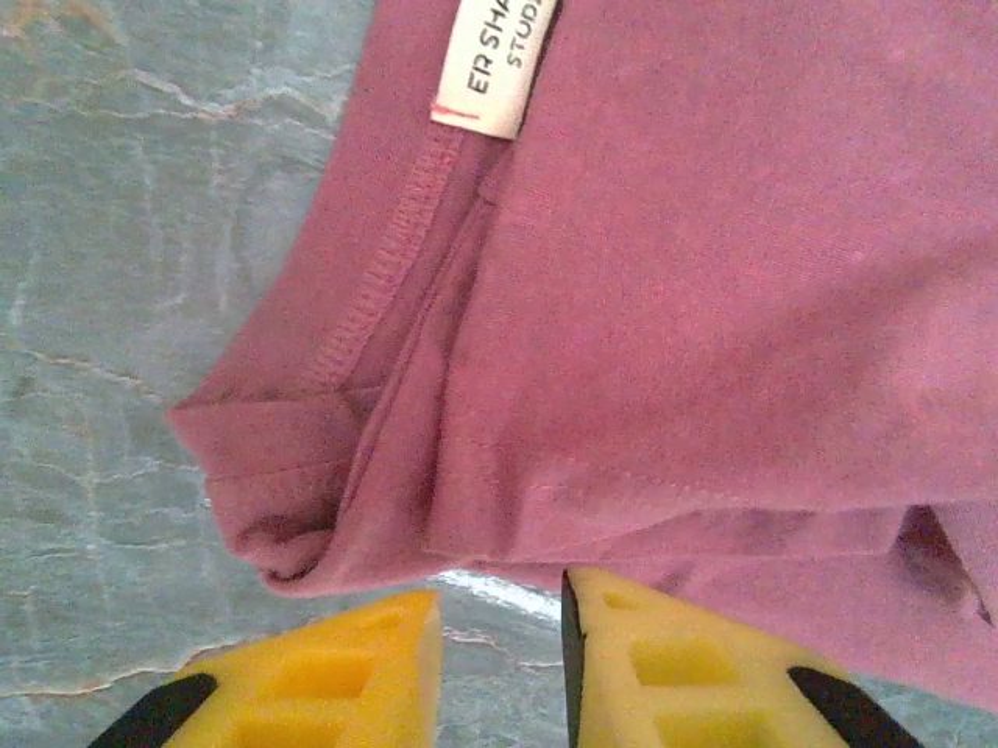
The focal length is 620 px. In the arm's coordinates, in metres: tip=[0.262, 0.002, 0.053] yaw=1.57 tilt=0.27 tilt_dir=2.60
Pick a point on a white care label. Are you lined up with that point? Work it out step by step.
White care label: pixel (496, 38)
Spot straight below the gripper: (479, 518)
Error right in the image ≈ 0.007 m
Error up in the image ≈ 0.091 m
Image right, in the arm's axes = (cos(yaw), sin(yaw)) = (cos(1.57), sin(1.57)) = (0.001, 1.000)
Image up, in the arm's axes = (-sin(yaw), cos(yaw)) = (-1.000, 0.001)
Move = error right * image right + error up * image up = 0.007 * (0.001, 1.000) + 0.091 * (-1.000, 0.001) = (-0.091, 0.007) m
Target = tip + move = (0.262, 0.002) + (-0.091, 0.007) = (0.171, 0.009) m
Distance to move = sqrt((-0.091)^2 + 0.007^2) = 0.091 m
Lined up (within 0.02 m)? 0.091 >= 0.02, so no
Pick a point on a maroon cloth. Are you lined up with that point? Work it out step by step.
Maroon cloth: pixel (666, 338)
Spot straight below the gripper: (479, 518)
Error right in the image ≈ 0.041 m
Error up in the image ≈ 0.033 m
Image right, in the arm's axes = (cos(yaw), sin(yaw)) = (cos(1.57), sin(1.57)) = (0.001, 1.000)
Image up, in the arm's axes = (-sin(yaw), cos(yaw)) = (-1.000, 0.001)
Move = error right * image right + error up * image up = 0.041 * (0.001, 1.000) + 0.033 * (-1.000, 0.001) = (-0.033, 0.041) m
Target = tip + move = (0.262, 0.002) + (-0.033, 0.041) = (0.229, 0.043) m
Distance to move = sqrt((-0.033)^2 + 0.041^2) = 0.053 m
Lined up (within 0.02 m)? 0.053 >= 0.02, so no
